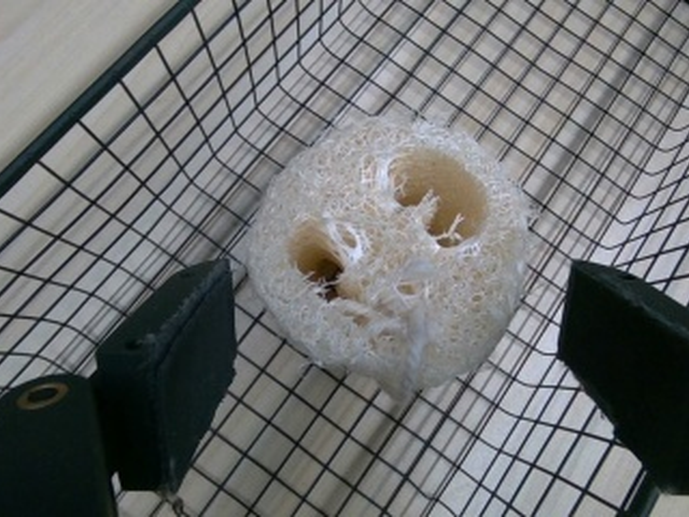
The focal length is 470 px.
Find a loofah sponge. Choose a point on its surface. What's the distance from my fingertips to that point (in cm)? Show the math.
Where the fingertips would meet: pixel (397, 289), depth ≈ 11.4 cm
Loofah sponge: pixel (390, 248), depth ≈ 9.7 cm
Forward = object depth − fingertip depth = 9.7 − 11.4 = -1.7 cm
Right of the fingertips ≈ -0.3 cm
Down from the fingertips ≈ -1.0 cm
Total distance = √(forward² + right² + down²) = √((-1.7)² + (-0.3)² + (-1.0)²) = 2.0 cm
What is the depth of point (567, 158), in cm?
19.8
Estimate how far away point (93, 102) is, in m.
0.106
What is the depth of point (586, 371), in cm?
8.9
